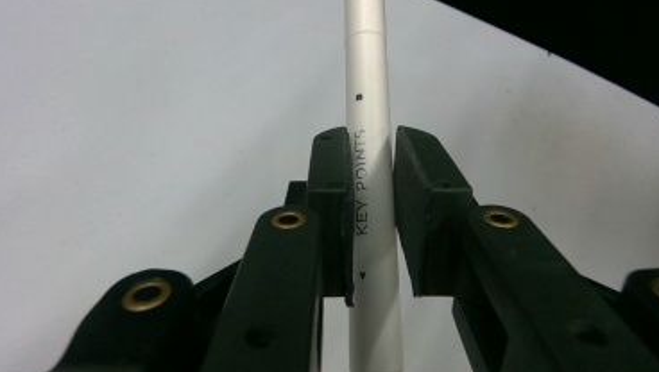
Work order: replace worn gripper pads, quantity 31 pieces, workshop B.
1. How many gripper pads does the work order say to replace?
The work order calls for 31 pieces.
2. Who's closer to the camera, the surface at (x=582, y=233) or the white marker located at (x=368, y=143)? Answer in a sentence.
Measured from the camera, the closer of the surface at (x=582, y=233) and the white marker located at (x=368, y=143) is the white marker located at (x=368, y=143).
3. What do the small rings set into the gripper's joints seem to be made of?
They look like a brass-coloured metal.
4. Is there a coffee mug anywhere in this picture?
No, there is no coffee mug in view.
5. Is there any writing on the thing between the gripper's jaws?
Yes, there is writing printed along it.
